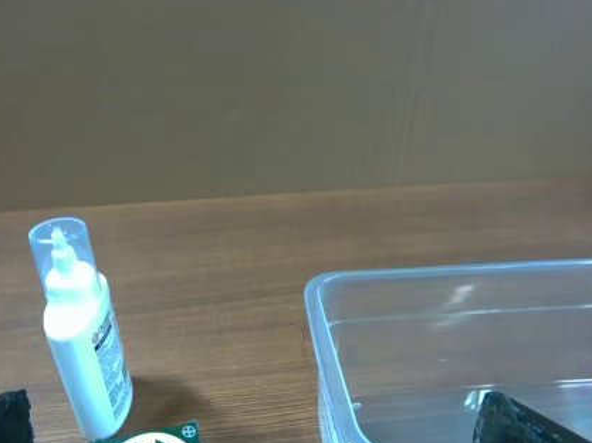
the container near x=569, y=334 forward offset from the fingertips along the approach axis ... 18cm
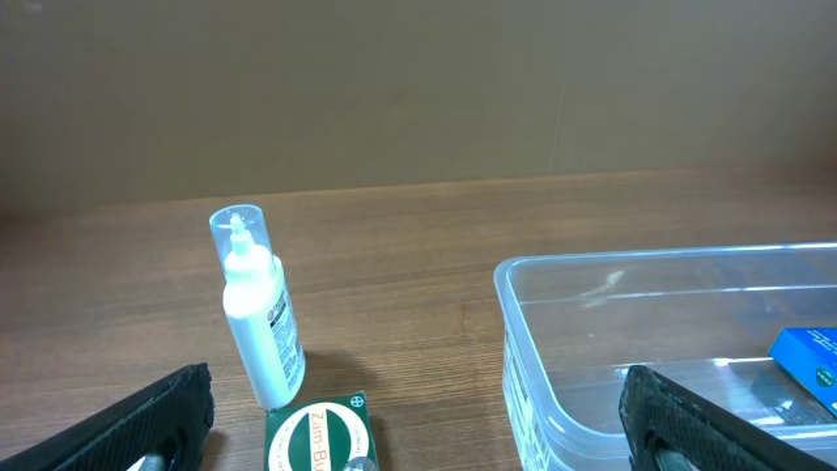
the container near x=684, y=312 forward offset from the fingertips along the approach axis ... 18cm
